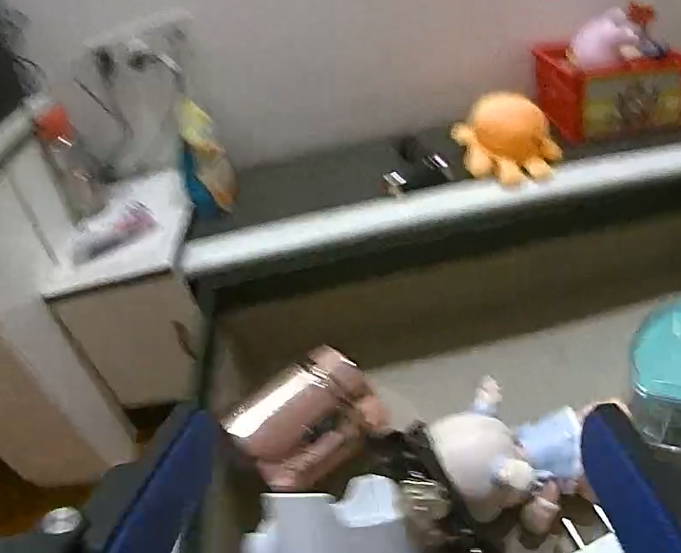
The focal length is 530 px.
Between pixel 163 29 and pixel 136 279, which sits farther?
pixel 163 29

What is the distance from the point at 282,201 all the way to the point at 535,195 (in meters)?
0.476

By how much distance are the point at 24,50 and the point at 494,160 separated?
1042 mm

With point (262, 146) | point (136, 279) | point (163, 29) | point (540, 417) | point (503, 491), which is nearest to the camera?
point (503, 491)

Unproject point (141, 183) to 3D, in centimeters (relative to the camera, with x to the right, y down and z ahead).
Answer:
(-45.2, -20.5, 113.1)

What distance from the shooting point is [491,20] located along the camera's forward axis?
1.018m

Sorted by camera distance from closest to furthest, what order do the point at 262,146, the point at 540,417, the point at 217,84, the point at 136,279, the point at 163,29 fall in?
the point at 540,417 → the point at 136,279 → the point at 163,29 → the point at 217,84 → the point at 262,146

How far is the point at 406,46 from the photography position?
1.047 meters

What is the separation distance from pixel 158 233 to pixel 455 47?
721mm

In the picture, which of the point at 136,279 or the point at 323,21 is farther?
the point at 323,21

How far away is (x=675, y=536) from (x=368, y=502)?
10.4 centimetres

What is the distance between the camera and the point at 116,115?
1077 mm

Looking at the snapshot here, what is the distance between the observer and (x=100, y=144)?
1111 millimetres

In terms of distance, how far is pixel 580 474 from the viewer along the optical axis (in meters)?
0.160

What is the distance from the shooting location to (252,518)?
185 millimetres

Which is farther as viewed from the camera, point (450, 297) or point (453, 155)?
point (453, 155)

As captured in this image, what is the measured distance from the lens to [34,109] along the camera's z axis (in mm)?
970

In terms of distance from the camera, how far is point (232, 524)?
0.566ft

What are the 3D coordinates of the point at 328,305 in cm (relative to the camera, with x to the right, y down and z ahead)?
(-0.5, 1.3, 24.5)

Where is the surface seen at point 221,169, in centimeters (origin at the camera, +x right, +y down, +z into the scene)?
(-24.7, -21.8, 106.7)

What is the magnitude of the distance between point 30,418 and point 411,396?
0.965 m

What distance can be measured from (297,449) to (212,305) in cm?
8.2

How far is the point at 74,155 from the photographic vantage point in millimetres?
1024
